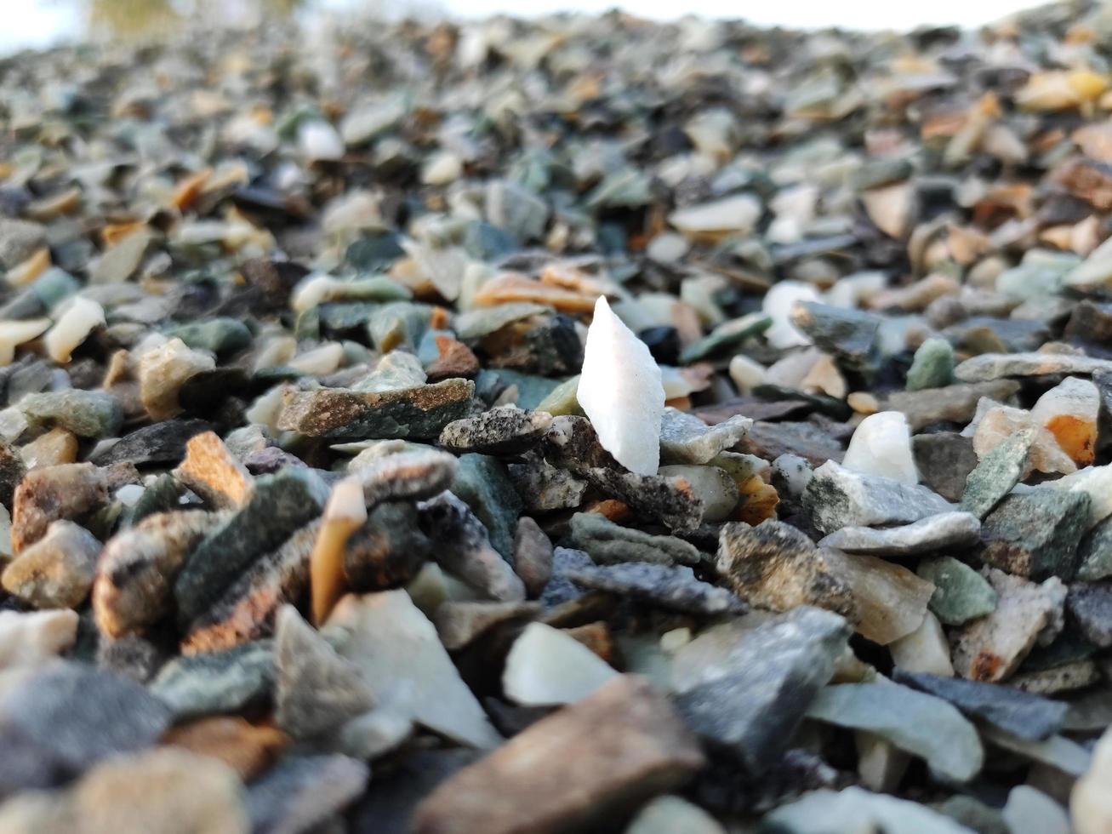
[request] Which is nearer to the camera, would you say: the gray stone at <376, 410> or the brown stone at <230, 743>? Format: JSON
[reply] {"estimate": "brown stone"}
